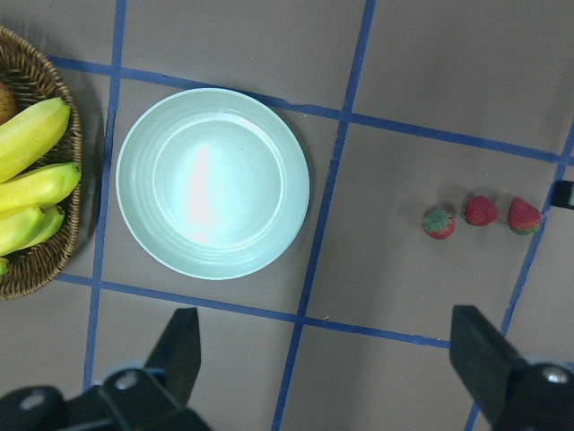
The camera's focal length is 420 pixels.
Could you tell me whether the plate would fit into a gap 400 mm wide?
Answer:
Yes
How far is the plate from where the picture was taken?
Answer:
Close to 441 mm.
Distance from the plate at x=212, y=174 to the wicker basket at x=29, y=74?
Answer:
Best guess: 203 mm.
